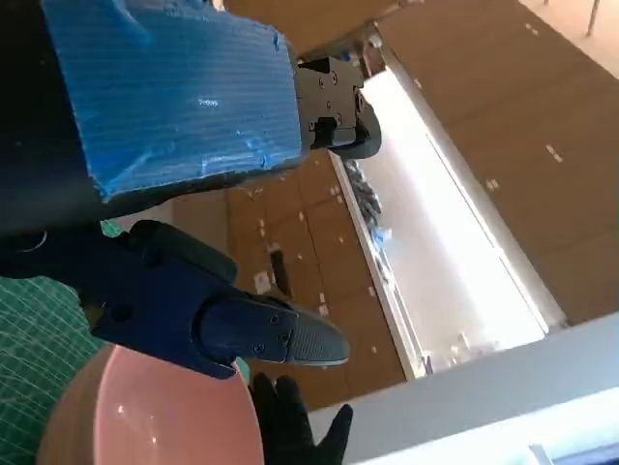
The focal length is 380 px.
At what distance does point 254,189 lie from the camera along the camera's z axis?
256.6 centimetres

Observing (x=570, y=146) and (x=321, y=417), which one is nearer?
(x=321, y=417)

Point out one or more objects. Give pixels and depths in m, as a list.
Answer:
- bowl (145,417): 0.322 m

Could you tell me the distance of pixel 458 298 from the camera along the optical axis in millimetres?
2022

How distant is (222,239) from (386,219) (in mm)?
1042

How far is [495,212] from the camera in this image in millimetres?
1814

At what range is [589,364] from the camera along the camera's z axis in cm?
86.0

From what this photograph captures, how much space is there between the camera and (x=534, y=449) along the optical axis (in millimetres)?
866

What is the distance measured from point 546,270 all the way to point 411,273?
744mm

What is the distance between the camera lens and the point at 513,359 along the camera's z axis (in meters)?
0.936

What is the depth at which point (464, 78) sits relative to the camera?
7.799ft

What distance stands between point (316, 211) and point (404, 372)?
1.043 m

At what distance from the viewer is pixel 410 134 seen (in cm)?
274.0

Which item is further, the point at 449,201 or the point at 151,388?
the point at 449,201

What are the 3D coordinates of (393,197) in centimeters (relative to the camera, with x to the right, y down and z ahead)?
(56.4, -25.1, 252.7)

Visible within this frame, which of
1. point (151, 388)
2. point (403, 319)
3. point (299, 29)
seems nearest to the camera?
point (151, 388)

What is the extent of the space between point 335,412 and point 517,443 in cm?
44.8

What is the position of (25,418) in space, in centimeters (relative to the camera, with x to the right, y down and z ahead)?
(-19.6, 12.7, 26.1)
